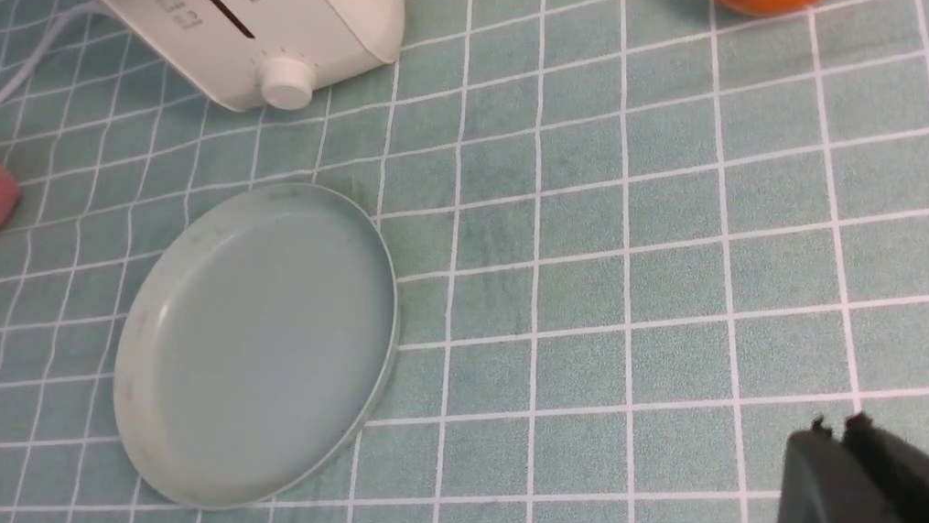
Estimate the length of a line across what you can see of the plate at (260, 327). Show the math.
True size ≈ 19.2 cm
Edges: (164, 494), (349, 199)
Apparent size = √((349 − 164)² + (494 − 199)²) = 348 px
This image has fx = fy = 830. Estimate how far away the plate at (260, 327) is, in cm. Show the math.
Depth = focal length × true size / apparent size = 830 × 19.2 / 348 = 45.8 cm
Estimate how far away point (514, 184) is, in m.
0.455
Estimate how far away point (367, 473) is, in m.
0.427
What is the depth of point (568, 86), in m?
0.464
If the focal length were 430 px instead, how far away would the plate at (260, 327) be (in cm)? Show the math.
Depth = focal length × true size / apparent size = 430 × 19.2 / 348 = 23.7 cm
